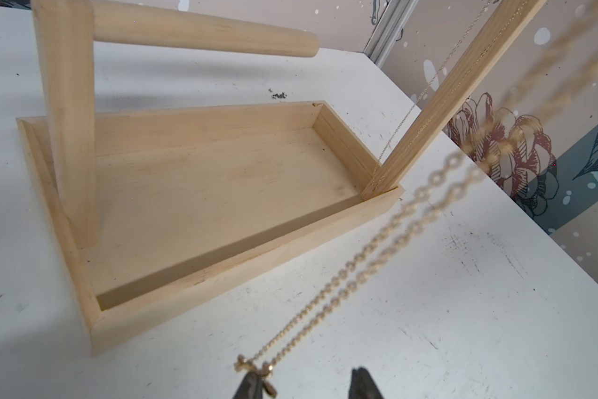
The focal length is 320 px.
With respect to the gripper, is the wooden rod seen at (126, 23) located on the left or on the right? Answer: left
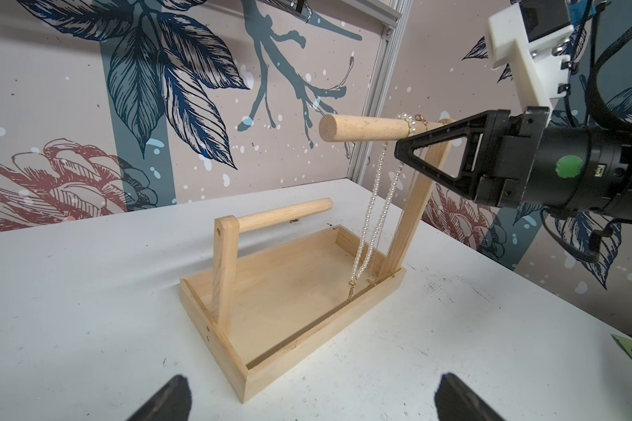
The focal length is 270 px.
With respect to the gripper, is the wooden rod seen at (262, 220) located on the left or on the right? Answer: left
